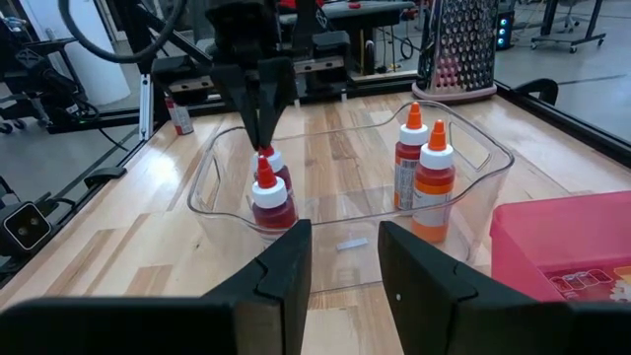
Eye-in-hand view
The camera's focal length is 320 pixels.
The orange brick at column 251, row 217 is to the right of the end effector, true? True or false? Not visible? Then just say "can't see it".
can't see it
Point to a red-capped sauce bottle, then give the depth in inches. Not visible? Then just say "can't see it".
column 272, row 202, 10.0 inches
